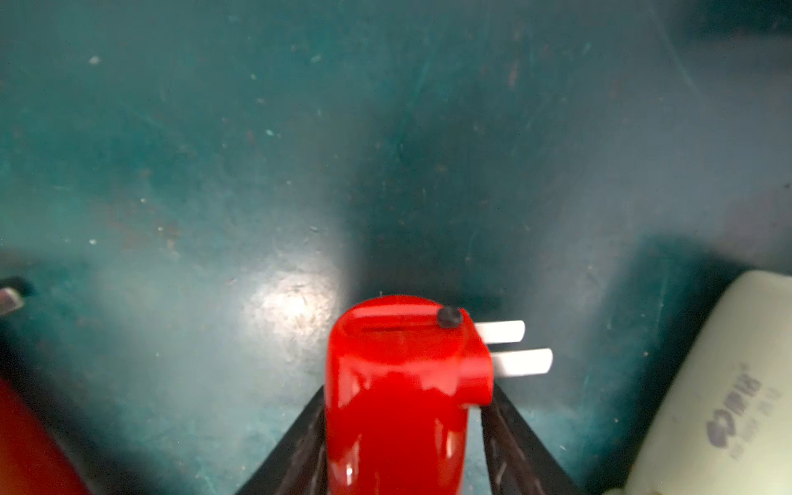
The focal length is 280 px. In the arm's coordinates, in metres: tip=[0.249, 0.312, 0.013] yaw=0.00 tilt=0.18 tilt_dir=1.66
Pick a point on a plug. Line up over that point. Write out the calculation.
Plug: pixel (522, 363)
Spot straight below the gripper: (406, 400)
Error right in the picture ~ 0.038 m
Error up in the picture ~ 0.014 m
Picture right, in the arm's axes = (cos(yaw), sin(yaw)) = (cos(0.00), sin(0.00)) = (1.000, 0.000)
Picture up, in the arm's axes = (-sin(yaw), cos(yaw)) = (0.000, 1.000)
Move = error right * picture right + error up * picture up = 0.038 * (1.000, 0.000) + 0.014 * (0.000, 1.000) = (0.038, 0.014) m
Target = tip + move = (0.249, 0.312) + (0.038, 0.014) = (0.287, 0.326) m
Distance to move = sqrt(0.038**2 + 0.014**2) = 0.040 m
Lined up before moving (within 0.02 m)? 0.040 >= 0.02, so no
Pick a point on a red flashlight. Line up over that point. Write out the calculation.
Red flashlight: pixel (394, 386)
Spot straight below the gripper: (406, 400)
Error right in the picture ~ -0.003 m
Error up in the picture ~ 0.027 m
Picture right, in the arm's axes = (cos(yaw), sin(yaw)) = (cos(0.00), sin(0.00)) = (1.000, 0.000)
Picture up, in the arm's axes = (-sin(yaw), cos(yaw)) = (0.000, 1.000)
Move = error right * picture right + error up * picture up = -0.003 * (1.000, 0.000) + 0.027 * (0.000, 1.000) = (-0.003, 0.027) m
Target = tip + move = (0.249, 0.312) + (-0.003, 0.027) = (0.246, 0.339) m
Distance to move = sqrt((-0.003)**2 + 0.027**2) = 0.027 m
Lined up before moving (within 0.02 m)? 0.027 >= 0.02, so no
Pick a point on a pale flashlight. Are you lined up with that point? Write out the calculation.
Pale flashlight: pixel (707, 406)
Spot straight below the gripper: (406, 400)
Error right in the picture ~ 0.082 m
Error up in the picture ~ 0.014 m, ignoring height (the point only appears below the landing spot because of the viewpoint)
Picture right, in the arm's axes = (cos(yaw), sin(yaw)) = (cos(0.00), sin(0.00)) = (1.000, 0.000)
Picture up, in the arm's axes = (-sin(yaw), cos(yaw)) = (0.000, 1.000)
Move = error right * picture right + error up * picture up = 0.082 * (1.000, 0.000) + 0.014 * (0.000, 1.000) = (0.082, 0.014) m
Target = tip + move = (0.249, 0.312) + (0.082, 0.014) = (0.331, 0.326) m
Distance to move = sqrt(0.082**2 + 0.014**2) = 0.083 m
Lined up (within 0.02 m)? 0.083 >= 0.02, so no
